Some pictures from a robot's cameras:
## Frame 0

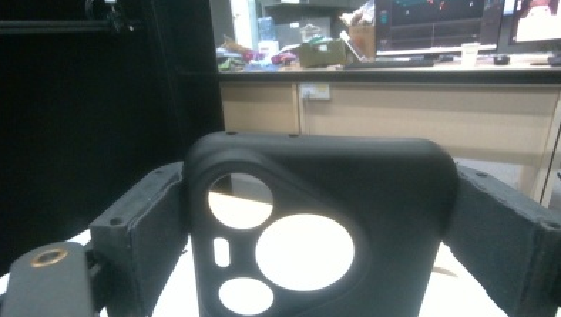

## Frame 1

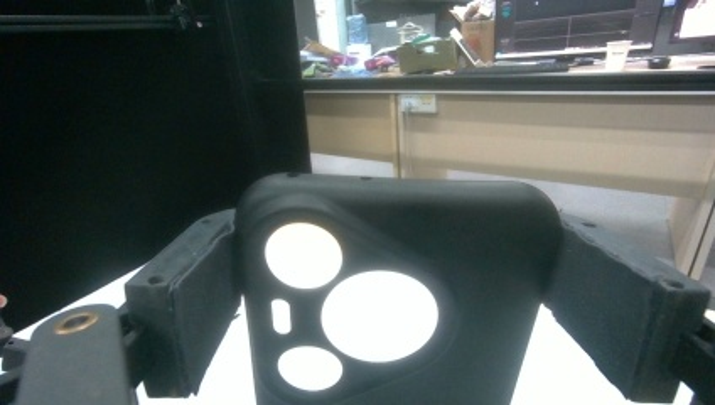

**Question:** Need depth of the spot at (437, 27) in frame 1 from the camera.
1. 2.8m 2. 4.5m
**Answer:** 2.

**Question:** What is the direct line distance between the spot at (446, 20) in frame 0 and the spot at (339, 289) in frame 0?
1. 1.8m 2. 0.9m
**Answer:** 1.

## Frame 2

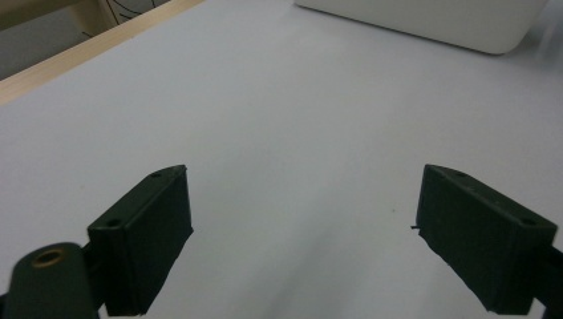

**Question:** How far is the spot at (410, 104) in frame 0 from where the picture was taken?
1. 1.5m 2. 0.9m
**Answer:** 1.

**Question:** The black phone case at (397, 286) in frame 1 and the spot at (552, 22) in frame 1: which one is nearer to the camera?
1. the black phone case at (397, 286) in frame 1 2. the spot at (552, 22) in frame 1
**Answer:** 1.

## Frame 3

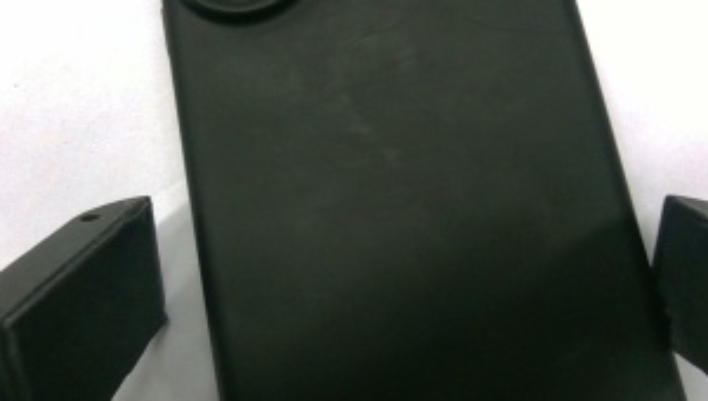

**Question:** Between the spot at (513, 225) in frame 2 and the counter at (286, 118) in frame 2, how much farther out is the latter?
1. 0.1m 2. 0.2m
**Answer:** 2.

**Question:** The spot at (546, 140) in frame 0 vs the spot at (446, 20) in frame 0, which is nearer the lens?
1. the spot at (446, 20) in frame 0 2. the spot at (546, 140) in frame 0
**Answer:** 2.

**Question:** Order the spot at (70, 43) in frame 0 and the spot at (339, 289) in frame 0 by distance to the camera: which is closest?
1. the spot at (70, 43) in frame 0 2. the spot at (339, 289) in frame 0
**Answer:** 2.

